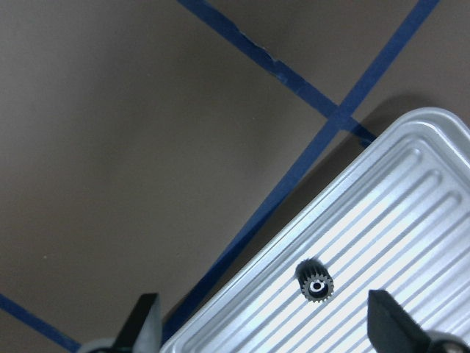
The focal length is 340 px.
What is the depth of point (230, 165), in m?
0.22
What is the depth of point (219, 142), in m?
0.22
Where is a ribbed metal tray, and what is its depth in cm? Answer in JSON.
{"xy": [387, 227], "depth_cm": 22.8}
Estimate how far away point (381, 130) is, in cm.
21.6
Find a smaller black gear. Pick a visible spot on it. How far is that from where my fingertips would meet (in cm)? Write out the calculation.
Where the fingertips would meet: at (261, 299), depth ≈ 16.0 cm
Smaller black gear: at (316, 281), depth ≈ 23.0 cm
Ahead = object depth - fingertip depth = 23.0 - 16.0 = 7.0 cm
Right of the fingertips ≈ 4.2 cm
Down from the fingertips ≈ 1.3 cm
Distance = √(ahead² + right² + down²) = √(7.0² + 4.2² + 1.3²) = 8.3 cm
